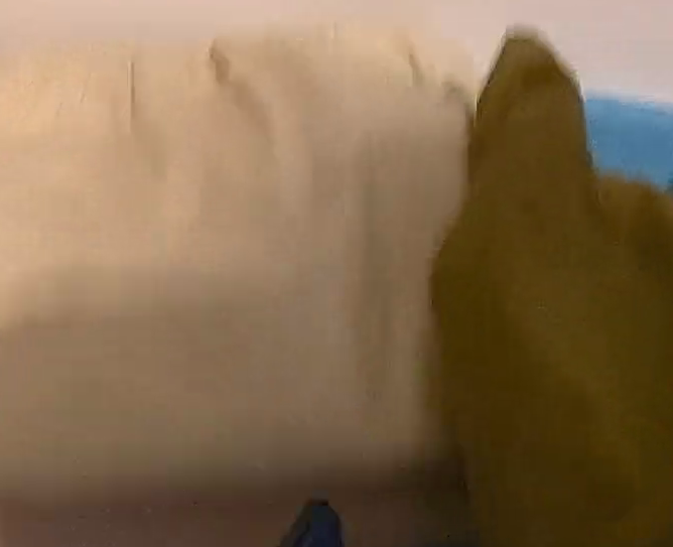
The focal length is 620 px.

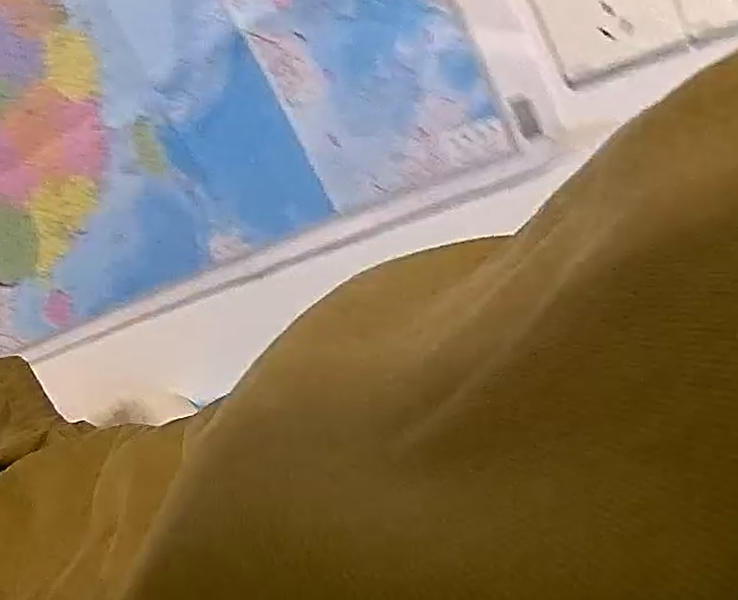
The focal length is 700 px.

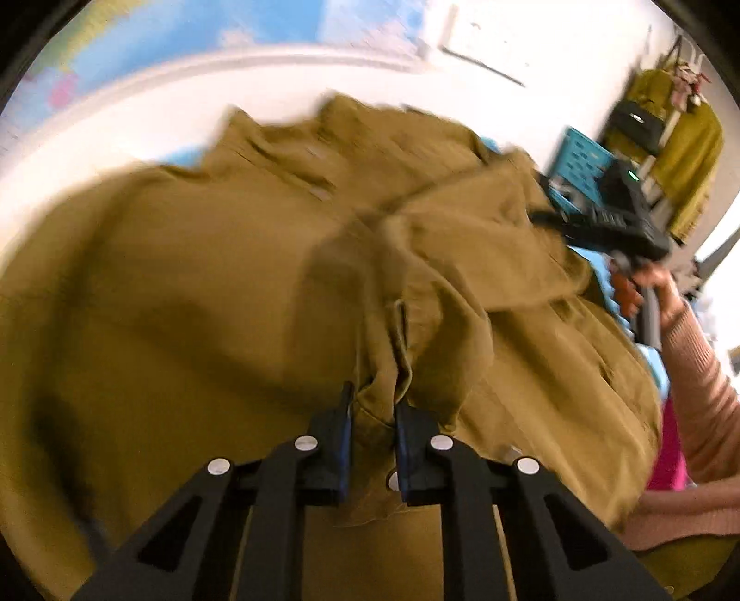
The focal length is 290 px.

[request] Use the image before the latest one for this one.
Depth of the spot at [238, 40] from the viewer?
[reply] It's about 42.3 centimeters away.
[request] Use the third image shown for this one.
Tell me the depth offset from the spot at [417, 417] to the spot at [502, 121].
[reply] 32.0 centimeters farther.
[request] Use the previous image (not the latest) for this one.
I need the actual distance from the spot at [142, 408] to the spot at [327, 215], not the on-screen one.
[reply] I'd say 24.6 centimeters.
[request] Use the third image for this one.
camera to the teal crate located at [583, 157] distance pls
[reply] The depth is 52.1 centimeters.
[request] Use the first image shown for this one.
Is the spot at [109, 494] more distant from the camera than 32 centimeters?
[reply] No.
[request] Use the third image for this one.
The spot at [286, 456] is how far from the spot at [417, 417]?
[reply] Estimated: 4.4 centimeters.
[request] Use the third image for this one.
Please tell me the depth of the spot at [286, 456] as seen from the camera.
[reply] Close to 6.6 centimeters.
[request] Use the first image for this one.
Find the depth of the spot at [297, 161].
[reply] About 20.5 centimeters.
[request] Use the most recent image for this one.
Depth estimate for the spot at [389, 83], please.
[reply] 26.9 centimeters, roughly.
